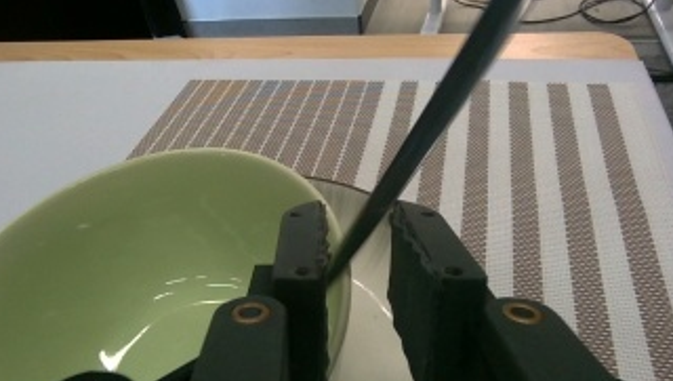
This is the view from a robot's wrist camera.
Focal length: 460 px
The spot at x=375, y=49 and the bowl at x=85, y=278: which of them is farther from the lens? the spot at x=375, y=49
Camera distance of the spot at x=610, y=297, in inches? 7.2 inches
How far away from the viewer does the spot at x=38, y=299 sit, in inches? 5.9 inches
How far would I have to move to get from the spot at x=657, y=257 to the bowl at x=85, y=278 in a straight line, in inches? 8.9 inches
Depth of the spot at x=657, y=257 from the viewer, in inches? 7.6 inches
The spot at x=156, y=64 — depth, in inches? 15.1 inches
